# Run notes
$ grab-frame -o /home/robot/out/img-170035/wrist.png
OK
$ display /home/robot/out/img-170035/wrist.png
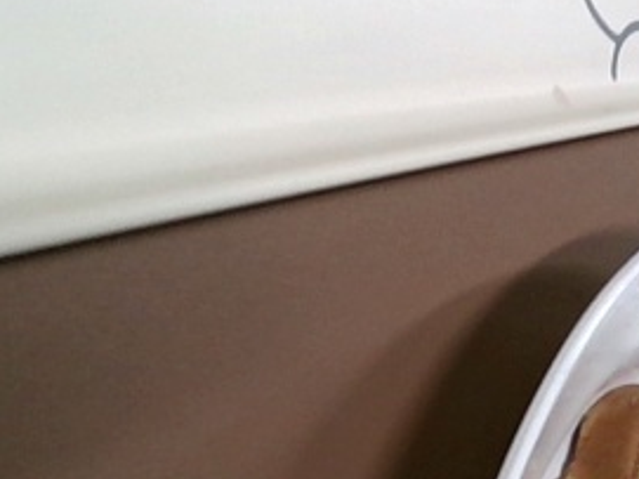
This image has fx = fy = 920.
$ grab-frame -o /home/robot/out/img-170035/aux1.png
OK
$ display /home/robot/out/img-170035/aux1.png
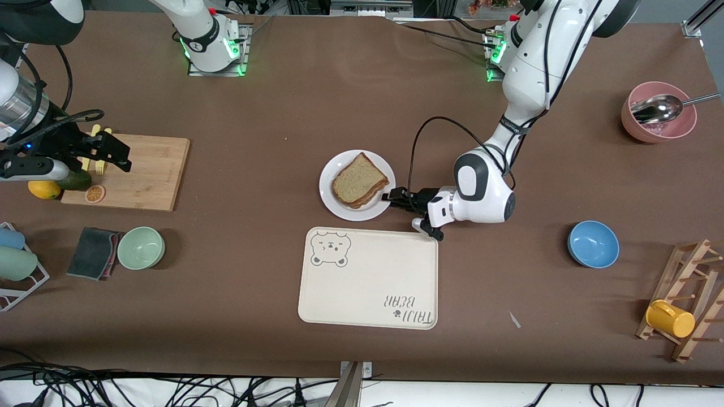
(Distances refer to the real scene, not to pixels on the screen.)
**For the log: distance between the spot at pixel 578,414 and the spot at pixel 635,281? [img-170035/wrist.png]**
Around 4.4 cm.

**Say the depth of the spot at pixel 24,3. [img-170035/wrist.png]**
Roughly 12.2 cm.

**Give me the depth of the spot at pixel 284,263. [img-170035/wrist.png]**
I'd say 15.0 cm.

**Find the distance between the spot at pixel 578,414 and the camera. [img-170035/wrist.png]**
Roughly 19.7 cm from the viewpoint.

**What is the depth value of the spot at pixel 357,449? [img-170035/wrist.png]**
Close to 16.0 cm.

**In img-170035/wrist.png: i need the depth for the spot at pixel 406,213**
About 16.9 cm from the camera.

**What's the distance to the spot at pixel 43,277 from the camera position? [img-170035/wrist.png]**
12.4 cm, roughly.

